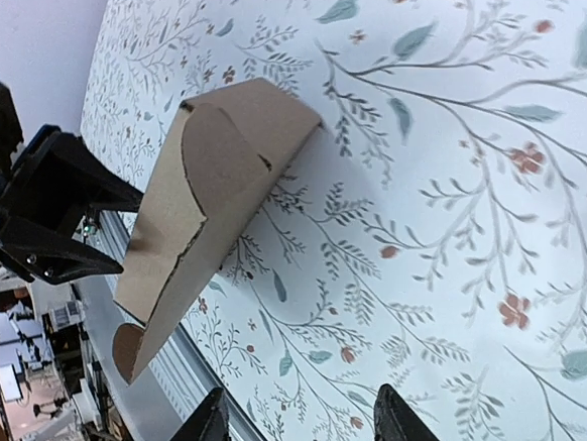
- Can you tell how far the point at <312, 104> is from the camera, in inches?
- Close to 8.8in.
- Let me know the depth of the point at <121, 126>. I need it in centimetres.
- Maybe 47.9cm.
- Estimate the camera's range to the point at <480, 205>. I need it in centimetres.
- It's roughly 15.5cm from the lens.
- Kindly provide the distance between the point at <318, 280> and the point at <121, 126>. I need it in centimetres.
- Around 42.0cm, point to point.
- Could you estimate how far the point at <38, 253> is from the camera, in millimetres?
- Its depth is about 162mm.
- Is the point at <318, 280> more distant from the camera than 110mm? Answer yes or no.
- Yes
